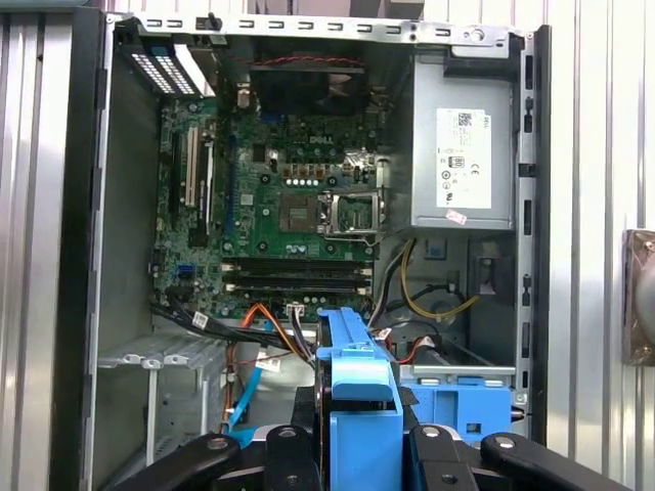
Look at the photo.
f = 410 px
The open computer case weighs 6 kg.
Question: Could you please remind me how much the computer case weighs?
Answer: It weighs 6 kg.

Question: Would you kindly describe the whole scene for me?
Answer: An open desktop computer case lies on a ridged, light metallic-looking surface, seen from above. Inside are a green circuit board, a grey metal box with a white label, and several coloured cables. A gripper with black parts and a bright blue piece reaches in from the bottom of the view.

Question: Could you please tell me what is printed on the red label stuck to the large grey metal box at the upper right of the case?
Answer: The large label on that metal box is actually white rather than red, and its print is too small to read reliably.

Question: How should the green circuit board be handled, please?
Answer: Please hold it by its edges, and avoid touching the exposed socket or the components on its surface.

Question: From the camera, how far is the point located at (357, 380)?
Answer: around 12.3cm

